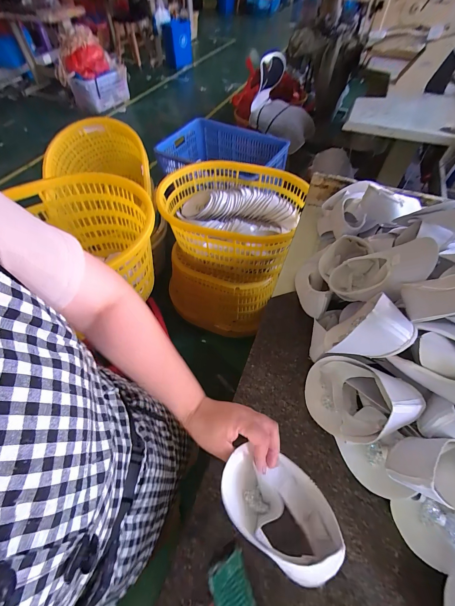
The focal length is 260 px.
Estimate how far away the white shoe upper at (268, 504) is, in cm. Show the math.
Opposite edges: (229, 457), (340, 568)
Physical size ≈ 19.3 cm
Apparent size = √((340 - 229)² + (568 - 457)²) = 157 px
Distance from the camera = focal length × physical size / apparent size = 260 × 19.3 / 157 = 32.0 cm
